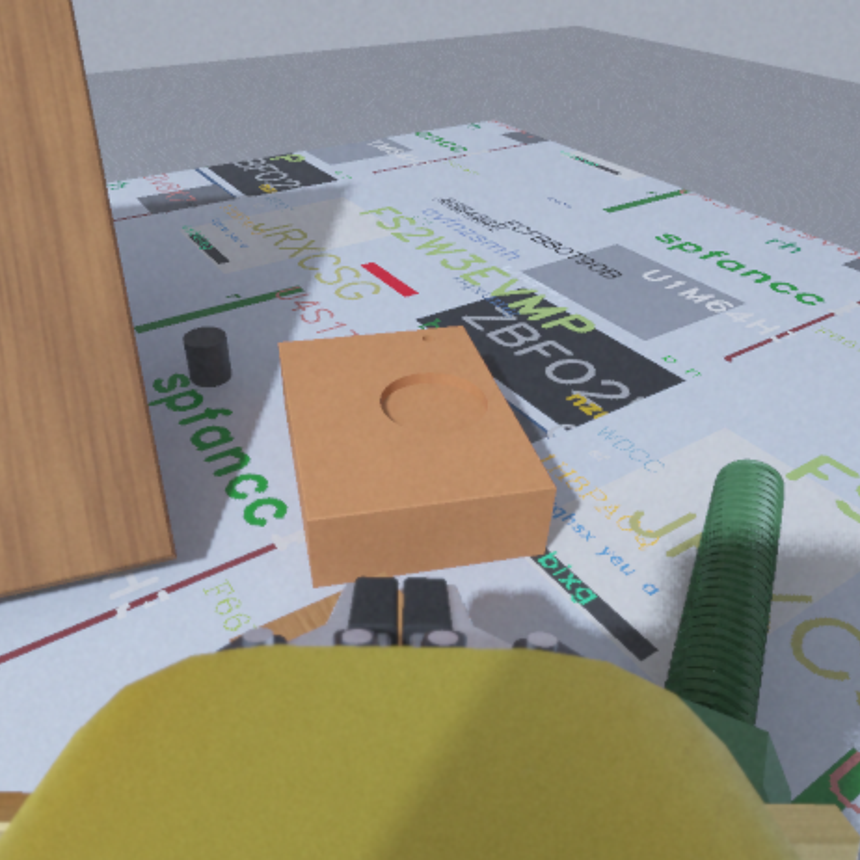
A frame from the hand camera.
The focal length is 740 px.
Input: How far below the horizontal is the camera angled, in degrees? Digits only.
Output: 36
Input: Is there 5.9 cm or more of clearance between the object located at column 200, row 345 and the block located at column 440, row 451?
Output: No
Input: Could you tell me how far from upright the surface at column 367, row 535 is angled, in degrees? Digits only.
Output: 0
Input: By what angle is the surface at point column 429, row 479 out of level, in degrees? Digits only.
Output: 0
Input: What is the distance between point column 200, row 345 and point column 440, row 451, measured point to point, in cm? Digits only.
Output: 11.6
